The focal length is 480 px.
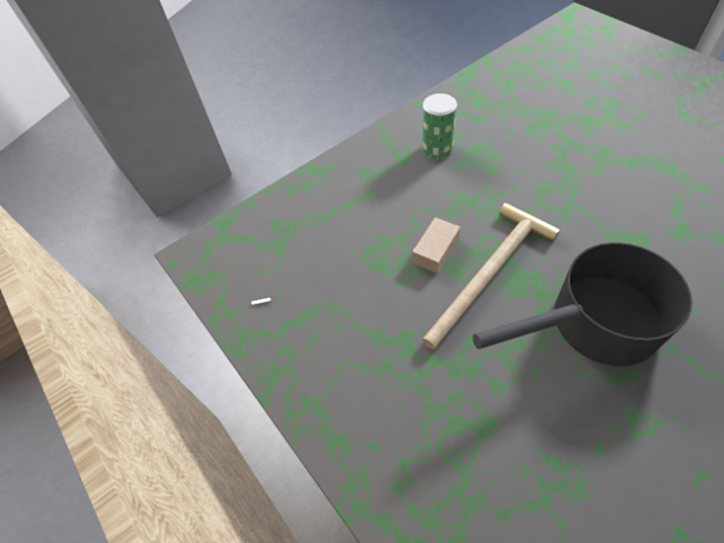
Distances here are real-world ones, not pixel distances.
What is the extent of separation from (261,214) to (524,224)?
0.513 meters

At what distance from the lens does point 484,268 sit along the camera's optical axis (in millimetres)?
833

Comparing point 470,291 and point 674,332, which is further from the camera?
point 470,291

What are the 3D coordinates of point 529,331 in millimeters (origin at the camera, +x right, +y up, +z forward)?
(234, -83, 671)

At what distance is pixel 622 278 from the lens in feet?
2.657

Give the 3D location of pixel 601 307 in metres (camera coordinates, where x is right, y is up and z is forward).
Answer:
(0.394, -0.059, 0.793)

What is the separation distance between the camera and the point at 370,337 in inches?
31.62

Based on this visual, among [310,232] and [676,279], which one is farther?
[310,232]

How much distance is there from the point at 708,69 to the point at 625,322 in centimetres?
76.5

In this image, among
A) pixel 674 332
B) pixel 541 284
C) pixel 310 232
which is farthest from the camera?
pixel 310 232

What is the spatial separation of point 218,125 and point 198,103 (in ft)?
1.781

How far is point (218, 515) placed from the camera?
69.6cm

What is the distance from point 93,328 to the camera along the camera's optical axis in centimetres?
75.2

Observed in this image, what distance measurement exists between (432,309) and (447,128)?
1.246ft

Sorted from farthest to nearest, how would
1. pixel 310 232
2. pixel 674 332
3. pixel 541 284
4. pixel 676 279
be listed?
pixel 310 232 > pixel 541 284 > pixel 676 279 > pixel 674 332

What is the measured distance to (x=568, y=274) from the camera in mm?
728

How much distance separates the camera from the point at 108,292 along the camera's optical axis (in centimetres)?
184.9

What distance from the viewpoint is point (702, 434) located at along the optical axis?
2.206 feet

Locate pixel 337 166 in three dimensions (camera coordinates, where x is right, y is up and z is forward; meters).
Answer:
(-0.053, 0.228, 1.043)

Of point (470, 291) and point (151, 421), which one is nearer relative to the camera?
point (151, 421)

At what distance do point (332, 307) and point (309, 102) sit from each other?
1.835 metres

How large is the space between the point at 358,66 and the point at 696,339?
223.6 cm

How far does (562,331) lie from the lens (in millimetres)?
769
